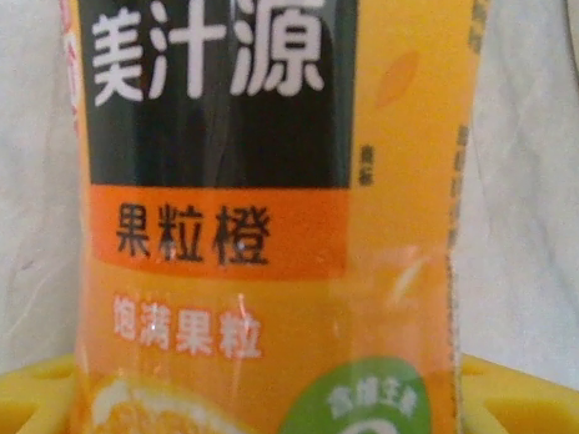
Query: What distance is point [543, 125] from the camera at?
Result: The depth is 0.133 m.
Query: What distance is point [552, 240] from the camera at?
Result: The depth is 0.137 m.
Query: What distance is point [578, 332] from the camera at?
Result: The depth is 0.142 m.
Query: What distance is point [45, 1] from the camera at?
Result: The depth is 0.092 m.
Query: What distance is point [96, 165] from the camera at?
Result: The depth is 0.058 m.
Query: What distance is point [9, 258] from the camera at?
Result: The depth is 0.094 m.
